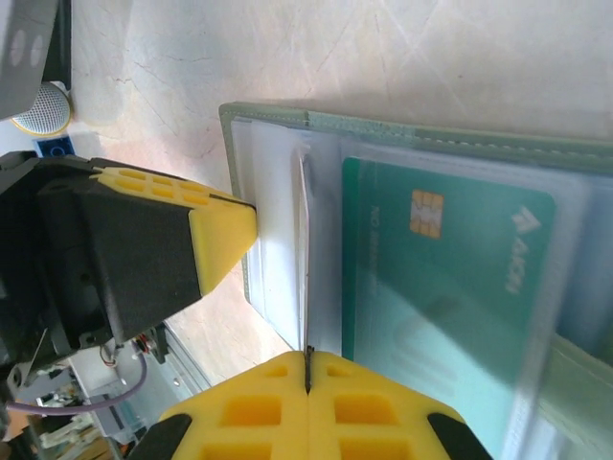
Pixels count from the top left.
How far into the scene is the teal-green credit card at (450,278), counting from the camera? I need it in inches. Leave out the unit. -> 3.7
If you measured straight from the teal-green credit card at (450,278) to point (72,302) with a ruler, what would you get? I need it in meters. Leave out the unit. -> 0.126
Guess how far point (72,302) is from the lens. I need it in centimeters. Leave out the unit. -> 13.3
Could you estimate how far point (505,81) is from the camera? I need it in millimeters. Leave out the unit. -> 82
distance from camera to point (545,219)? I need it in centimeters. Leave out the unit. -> 7.4
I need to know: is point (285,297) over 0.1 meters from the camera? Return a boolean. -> true
